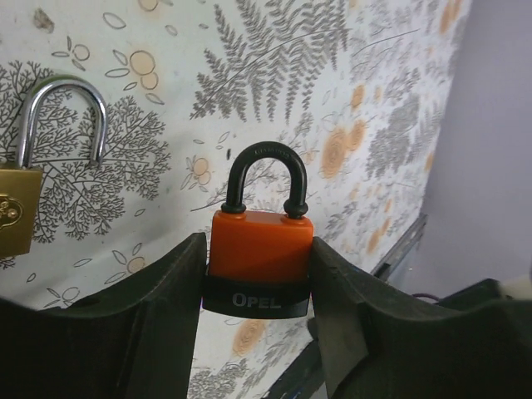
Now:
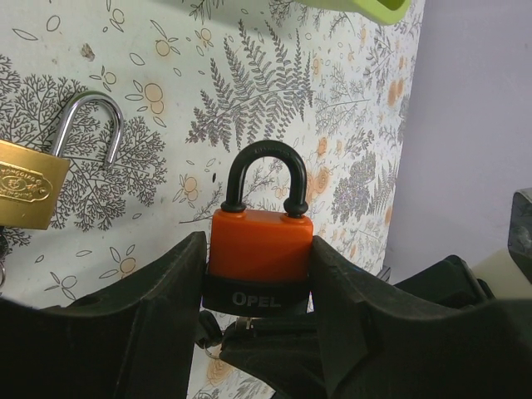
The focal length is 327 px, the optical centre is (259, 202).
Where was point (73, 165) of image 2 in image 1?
[51, 169]
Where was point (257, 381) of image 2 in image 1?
[285, 344]
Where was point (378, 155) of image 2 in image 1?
[423, 96]
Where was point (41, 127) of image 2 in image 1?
[0, 131]
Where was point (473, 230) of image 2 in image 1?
[528, 177]
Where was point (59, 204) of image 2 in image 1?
[42, 216]
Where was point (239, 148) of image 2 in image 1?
[258, 114]
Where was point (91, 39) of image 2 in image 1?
[45, 1]
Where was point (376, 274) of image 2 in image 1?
[411, 224]
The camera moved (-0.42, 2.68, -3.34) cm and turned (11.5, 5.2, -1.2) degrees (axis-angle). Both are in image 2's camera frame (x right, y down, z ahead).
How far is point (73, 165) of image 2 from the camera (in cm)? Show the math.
Same point in image 1: (51, 169)
Lens distortion: small
With the camera's turn undone = (51, 169) rotated by (-11.5, -5.2, 1.2) degrees = (7, 230)
Shift in x = 7 - 73 = -66 px
Pixels from centre = 7 - 259 = -252 px
Depth = (focal length * move right - pixels from centre * move ahead) / shift = (327 * (-0.42) - (-252) * (-3.34)) / (-66) = (-137.34 - 841.68) / (-66) = -979.02 / (-66) = 14.8 cm
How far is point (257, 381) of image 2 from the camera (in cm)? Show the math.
Same point in image 1: (285, 344)
Lens distortion: small
With the camera's turn undone = (285, 344) rotated by (-11.5, -5.2, 1.2) degrees = (252, 430)
Shift in y = 430 - 381 = 49 px
Pixels from centre = 430 - 202 = 228 px
Depth = (focal length * move down - pixels from centre * move ahead) / shift = (327 * 2.68 - 228 * (-3.34)) / 49 = (876.36 - (-761.52)) / 49 = 1637.88 / 49 = 33.4 cm
